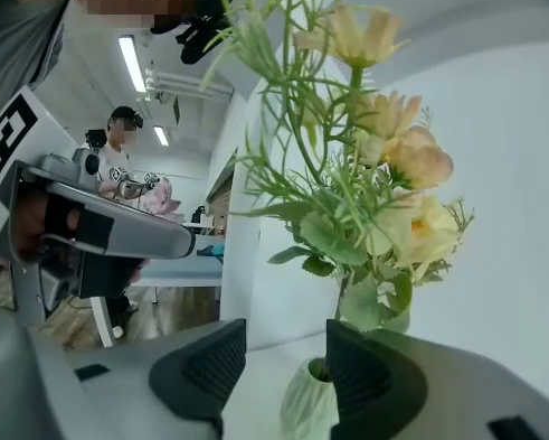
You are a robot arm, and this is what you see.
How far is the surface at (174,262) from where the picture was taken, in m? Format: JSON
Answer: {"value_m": 0.797}
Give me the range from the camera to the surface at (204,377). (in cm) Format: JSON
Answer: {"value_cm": 5.1}
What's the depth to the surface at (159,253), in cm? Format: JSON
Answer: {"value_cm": 10.3}
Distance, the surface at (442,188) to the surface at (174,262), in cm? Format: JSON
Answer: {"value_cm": 101.1}
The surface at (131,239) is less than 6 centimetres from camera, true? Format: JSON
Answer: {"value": false}
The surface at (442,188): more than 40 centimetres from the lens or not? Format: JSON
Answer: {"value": false}
